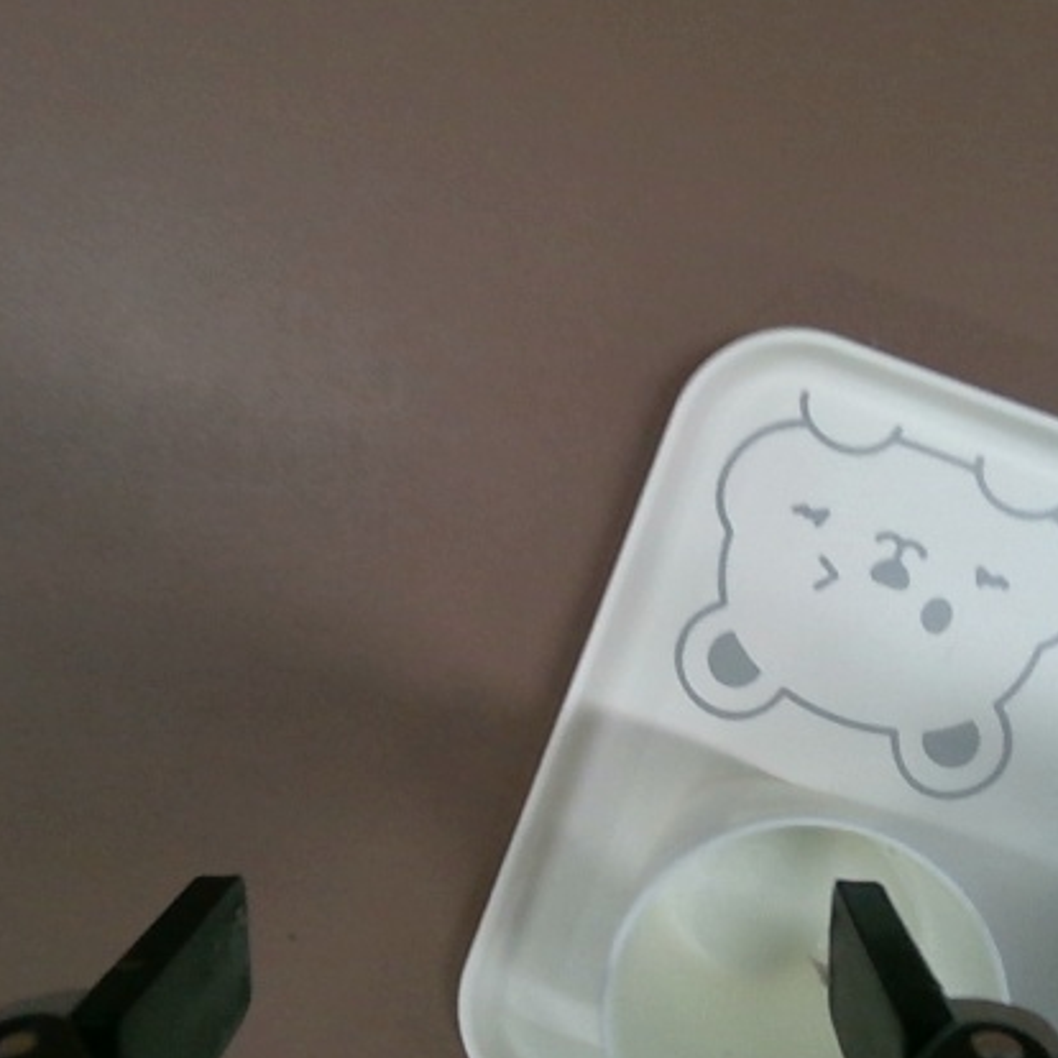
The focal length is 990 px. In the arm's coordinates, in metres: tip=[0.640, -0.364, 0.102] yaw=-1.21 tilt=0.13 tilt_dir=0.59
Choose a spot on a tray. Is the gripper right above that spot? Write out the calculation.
Tray: at (918, 612)
Where the gripper would land: (575, 803)
Gap right in the image ~ 0.094 m
Gap up in the image ~ 0.050 m
Image right, in the arm's axes = (cos(yaw), sin(yaw)) = (cos(-1.21), sin(-1.21)) = (0.353, -0.936)
Image up, in the arm's axes = (-sin(yaw), cos(yaw)) = (0.936, 0.353)
Move = gap right * image right + gap up * image up = 0.094 * (0.353, -0.936) + 0.050 * (0.936, 0.353) = (0.080, -0.070) m
Target = tip + move = (0.640, -0.364) + (0.080, -0.070) = (0.720, -0.434) m
Length of the move = sqrt(0.080**2 + (-0.070)**2) = 0.106 m
Lined up (within 0.02 m)? 0.106 >= 0.02, so no
